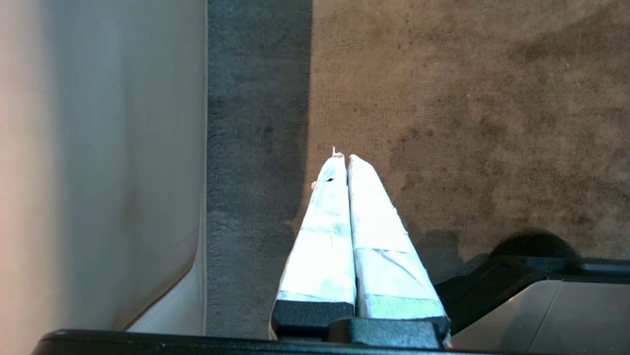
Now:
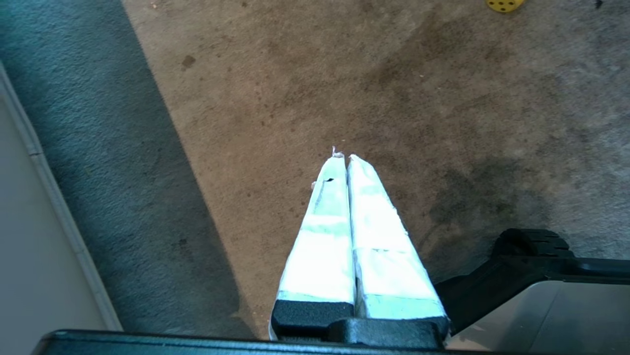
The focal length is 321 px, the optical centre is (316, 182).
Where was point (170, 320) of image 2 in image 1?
[221, 203]
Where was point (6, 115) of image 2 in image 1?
out of view
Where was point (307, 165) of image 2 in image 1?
[423, 105]
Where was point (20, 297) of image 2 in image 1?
[176, 74]
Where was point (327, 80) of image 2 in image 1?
[478, 31]
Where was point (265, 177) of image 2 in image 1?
[378, 100]
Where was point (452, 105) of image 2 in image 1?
[583, 105]
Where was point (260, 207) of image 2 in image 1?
[360, 127]
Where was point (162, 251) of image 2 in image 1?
[244, 131]
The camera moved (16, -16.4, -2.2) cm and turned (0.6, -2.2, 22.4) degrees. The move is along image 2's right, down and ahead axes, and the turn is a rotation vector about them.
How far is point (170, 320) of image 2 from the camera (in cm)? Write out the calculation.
In image 1: (221, 203)
Lens distortion: small
With the camera's turn undone = (221, 203) rotated by (-0.6, 2.2, -22.4) degrees = (249, 238)
Parallax in y = 238 - 320 = -82 px
Pixels from centre = 238 - 182 = 56 px
Depth = (focal length × move down - pixels from centre × move ahead) / parallax = (321 × (-16.4) - 56 × (-2.2)) / (-82) = (-5264.4 - (-123.2)) / (-82) = -5141.2 / (-82) = 62.7 cm
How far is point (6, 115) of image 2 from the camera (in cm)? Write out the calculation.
In image 1: out of view, so can't triangulate
Depth ≈ 40.6 cm
